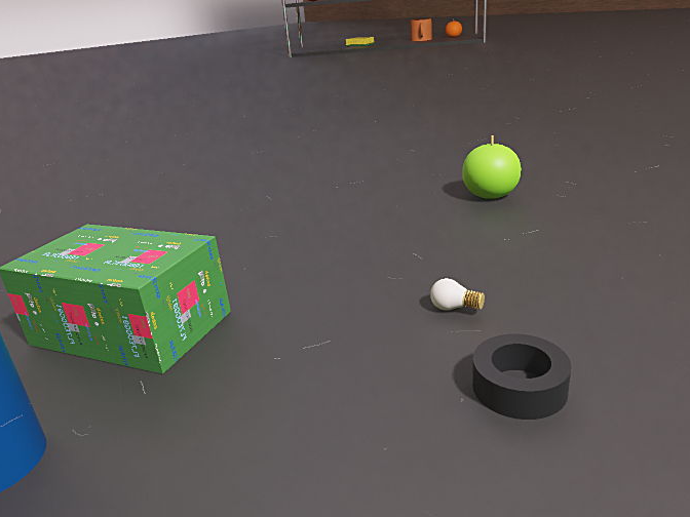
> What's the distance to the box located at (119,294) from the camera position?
About 0.334m
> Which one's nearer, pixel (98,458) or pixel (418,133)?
Pixel (98,458)
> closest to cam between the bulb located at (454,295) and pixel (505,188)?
The bulb located at (454,295)
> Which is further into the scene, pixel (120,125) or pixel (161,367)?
Pixel (120,125)
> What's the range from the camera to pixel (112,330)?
About 0.353m
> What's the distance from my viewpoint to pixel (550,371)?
About 0.291m
